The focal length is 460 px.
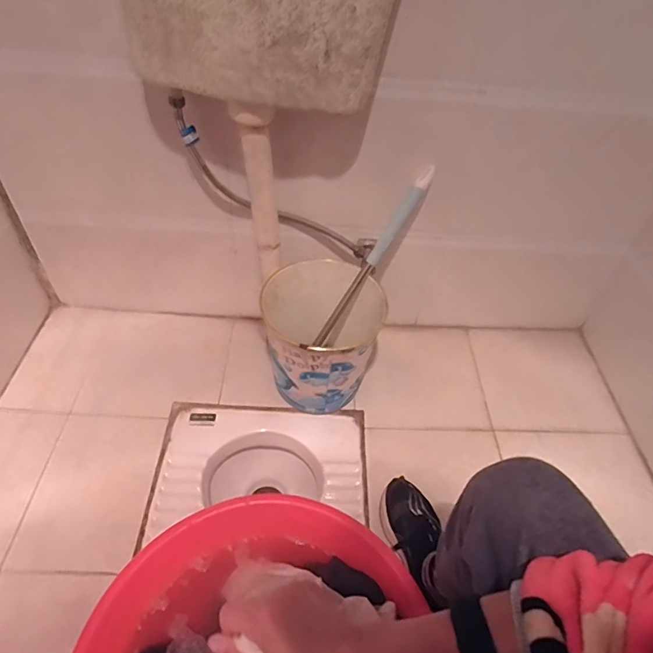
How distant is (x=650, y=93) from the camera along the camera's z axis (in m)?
0.87

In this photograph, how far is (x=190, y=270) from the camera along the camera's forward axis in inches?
44.47

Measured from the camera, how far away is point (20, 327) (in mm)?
1088

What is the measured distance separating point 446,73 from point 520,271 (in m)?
0.56

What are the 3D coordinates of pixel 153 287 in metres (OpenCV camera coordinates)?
(-0.443, -0.101, 1.174)

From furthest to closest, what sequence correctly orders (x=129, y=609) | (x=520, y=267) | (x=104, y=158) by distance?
(x=520, y=267) → (x=104, y=158) → (x=129, y=609)

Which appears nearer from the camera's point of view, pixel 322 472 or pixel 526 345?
pixel 322 472

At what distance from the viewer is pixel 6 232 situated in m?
1.01

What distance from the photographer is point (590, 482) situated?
967mm

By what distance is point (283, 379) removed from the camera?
0.99m

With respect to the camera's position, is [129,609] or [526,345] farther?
[526,345]

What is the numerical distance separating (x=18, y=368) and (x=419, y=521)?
0.95m

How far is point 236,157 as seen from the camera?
88.6 cm

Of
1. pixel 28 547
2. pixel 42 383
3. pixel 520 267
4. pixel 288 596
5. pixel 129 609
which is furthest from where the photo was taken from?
pixel 520 267

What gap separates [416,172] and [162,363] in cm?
72.1

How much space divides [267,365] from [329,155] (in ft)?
1.67

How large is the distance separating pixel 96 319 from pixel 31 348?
160mm

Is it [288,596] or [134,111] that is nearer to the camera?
[288,596]

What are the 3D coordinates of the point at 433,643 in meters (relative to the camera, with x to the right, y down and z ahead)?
(0.081, 0.241, 0.347)

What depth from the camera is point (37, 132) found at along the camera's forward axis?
873 mm

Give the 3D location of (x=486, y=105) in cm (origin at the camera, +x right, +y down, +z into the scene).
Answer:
(30.7, -42.4, 87.8)

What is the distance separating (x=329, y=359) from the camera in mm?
860

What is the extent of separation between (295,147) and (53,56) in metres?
0.44
